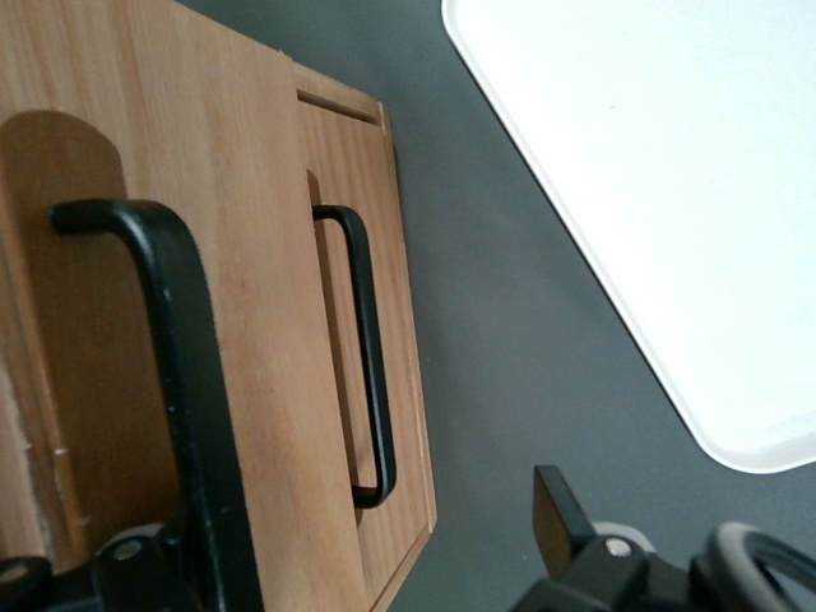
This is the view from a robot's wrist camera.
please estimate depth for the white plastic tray Around 300 millimeters.
